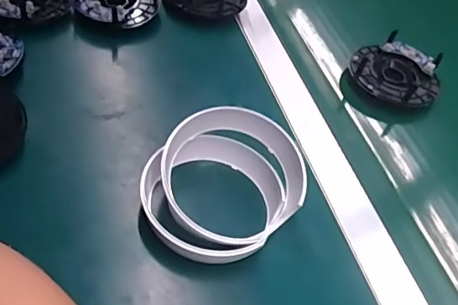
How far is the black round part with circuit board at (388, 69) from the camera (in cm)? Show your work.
Endpoints: (352, 54), (436, 98)
True span ≈ 10.9 cm
Span in pixels = √((436 - 352)² + (98 - 54)²) = 95 px
Focal length ≈ 480 px
Depth = focal length · true span / span in pixels = 480 · 10.9 / 95 = 55.1 cm
